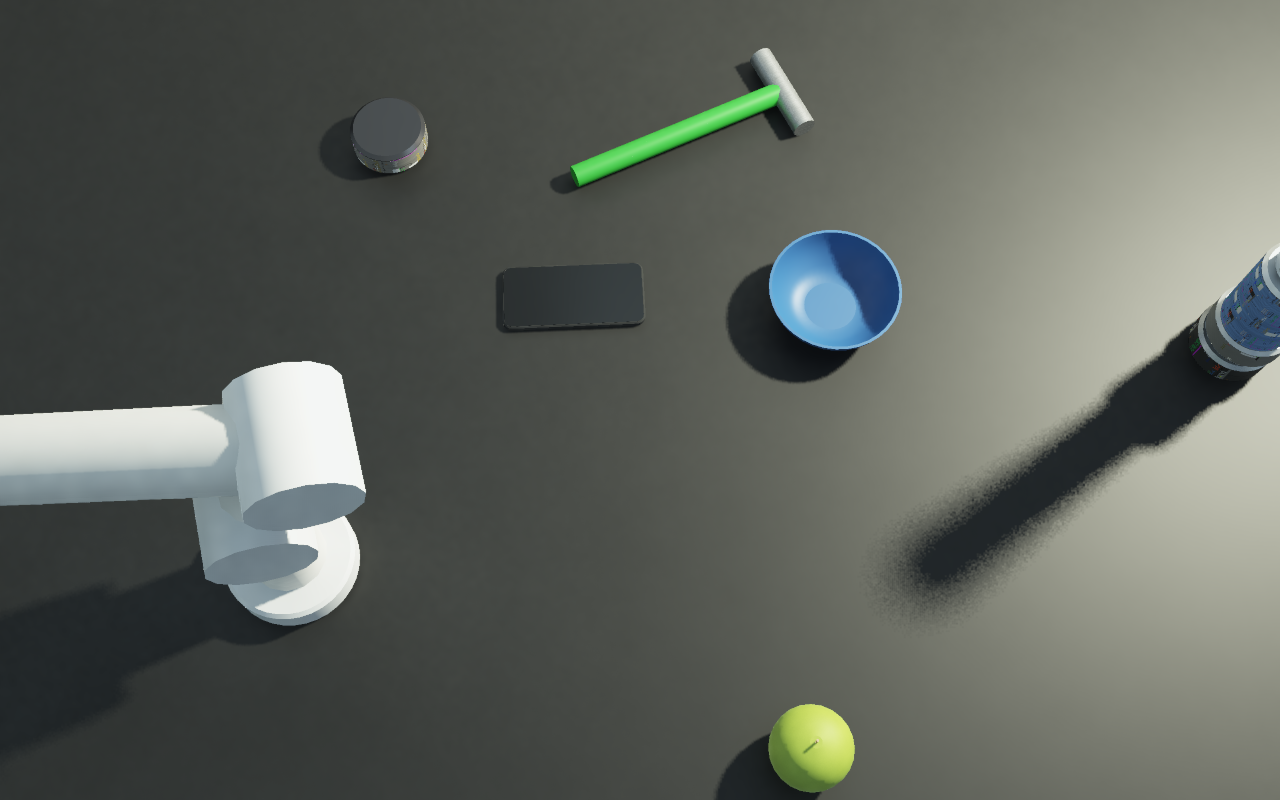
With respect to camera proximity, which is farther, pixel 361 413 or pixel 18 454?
pixel 361 413

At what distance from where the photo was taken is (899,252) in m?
1.573

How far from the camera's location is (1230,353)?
57.99 inches

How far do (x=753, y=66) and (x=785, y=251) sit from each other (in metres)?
0.267

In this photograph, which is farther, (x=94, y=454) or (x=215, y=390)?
(x=215, y=390)

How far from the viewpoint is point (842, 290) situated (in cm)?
155.0

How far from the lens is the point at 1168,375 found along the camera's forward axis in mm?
1520

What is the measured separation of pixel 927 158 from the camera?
1619 millimetres

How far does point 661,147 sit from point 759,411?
33.2 cm

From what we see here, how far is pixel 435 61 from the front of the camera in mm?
1662

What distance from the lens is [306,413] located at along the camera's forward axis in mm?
1126

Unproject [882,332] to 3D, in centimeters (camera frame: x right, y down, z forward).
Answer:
(25.6, -7.1, 148.4)

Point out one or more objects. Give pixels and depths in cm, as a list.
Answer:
- hammer (706, 122): 160.6 cm
- phone (573, 296): 153.8 cm

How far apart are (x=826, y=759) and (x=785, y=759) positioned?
0.124 feet

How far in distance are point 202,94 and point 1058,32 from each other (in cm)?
101.9

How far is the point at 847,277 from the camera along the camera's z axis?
61.15 inches

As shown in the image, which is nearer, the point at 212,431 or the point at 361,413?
the point at 212,431

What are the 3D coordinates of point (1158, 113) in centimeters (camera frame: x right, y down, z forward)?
(60.8, -33.6, 164.6)
